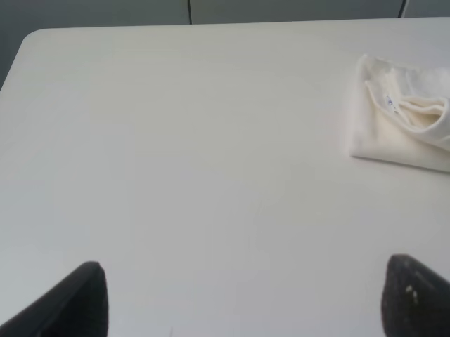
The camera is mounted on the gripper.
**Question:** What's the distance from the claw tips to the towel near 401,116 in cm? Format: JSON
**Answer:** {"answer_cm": 37.9}

